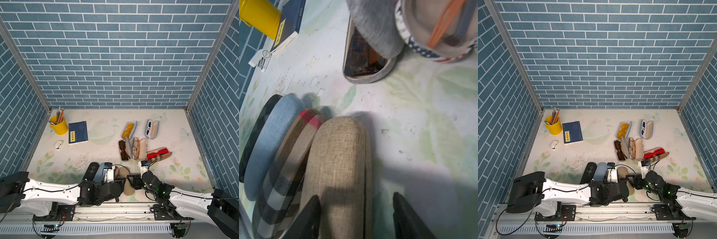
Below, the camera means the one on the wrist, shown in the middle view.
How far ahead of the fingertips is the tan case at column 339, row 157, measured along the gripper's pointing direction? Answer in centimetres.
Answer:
The tan case at column 339, row 157: 2.0 cm.
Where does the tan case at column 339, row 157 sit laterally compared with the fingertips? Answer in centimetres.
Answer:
From here, 1.4 cm left.
